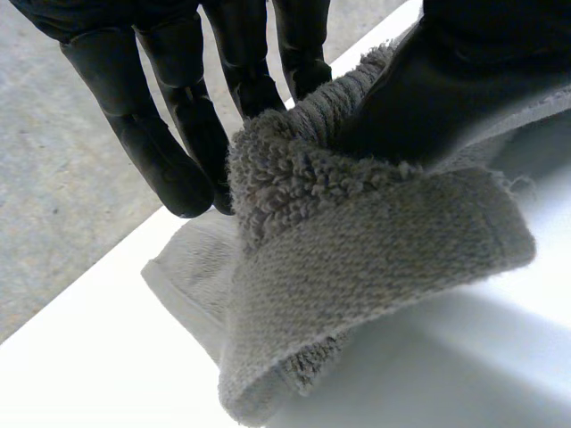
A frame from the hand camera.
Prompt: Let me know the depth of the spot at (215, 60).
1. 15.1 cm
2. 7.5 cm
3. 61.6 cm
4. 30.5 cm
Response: 3

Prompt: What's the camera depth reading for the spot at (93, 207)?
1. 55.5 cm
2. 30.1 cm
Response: 1

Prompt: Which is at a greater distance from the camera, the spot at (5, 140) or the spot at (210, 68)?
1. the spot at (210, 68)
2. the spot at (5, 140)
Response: 1

